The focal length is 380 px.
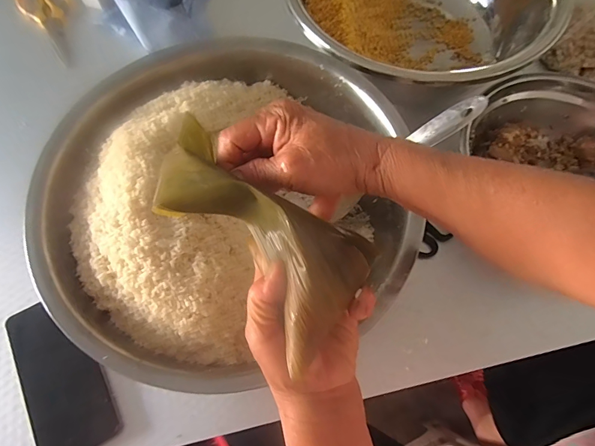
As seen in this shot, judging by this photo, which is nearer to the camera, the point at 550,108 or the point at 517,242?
the point at 517,242

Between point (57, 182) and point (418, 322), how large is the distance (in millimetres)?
413

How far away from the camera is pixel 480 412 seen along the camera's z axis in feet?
2.656

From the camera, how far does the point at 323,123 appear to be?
10.14 inches

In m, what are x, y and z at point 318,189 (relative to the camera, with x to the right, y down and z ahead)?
(0.014, -0.023, 0.260)

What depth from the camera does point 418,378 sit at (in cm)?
40.8

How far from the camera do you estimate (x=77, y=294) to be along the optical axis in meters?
0.353

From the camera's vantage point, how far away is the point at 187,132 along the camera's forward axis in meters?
0.287

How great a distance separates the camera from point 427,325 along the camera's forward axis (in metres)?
0.424

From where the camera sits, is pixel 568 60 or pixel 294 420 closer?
pixel 294 420

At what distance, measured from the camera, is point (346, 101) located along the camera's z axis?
17.30 inches

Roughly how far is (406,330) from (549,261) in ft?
0.710

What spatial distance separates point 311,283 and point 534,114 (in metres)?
0.442

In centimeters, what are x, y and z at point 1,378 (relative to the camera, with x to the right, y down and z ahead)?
(-31.4, 16.5, 39.0)

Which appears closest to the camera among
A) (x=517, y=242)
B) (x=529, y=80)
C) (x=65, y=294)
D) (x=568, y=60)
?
(x=517, y=242)

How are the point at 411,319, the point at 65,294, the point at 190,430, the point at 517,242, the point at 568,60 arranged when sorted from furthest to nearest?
1. the point at 568,60
2. the point at 411,319
3. the point at 190,430
4. the point at 65,294
5. the point at 517,242

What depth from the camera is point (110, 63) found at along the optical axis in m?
0.579

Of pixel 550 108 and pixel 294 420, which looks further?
pixel 550 108

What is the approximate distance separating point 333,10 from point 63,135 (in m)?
0.375

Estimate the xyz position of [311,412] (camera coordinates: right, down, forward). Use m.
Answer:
(0.008, 0.121, 0.244)

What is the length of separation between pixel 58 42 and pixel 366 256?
61.1 cm

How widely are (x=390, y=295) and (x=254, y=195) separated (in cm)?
16.3

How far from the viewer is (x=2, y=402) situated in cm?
38.1
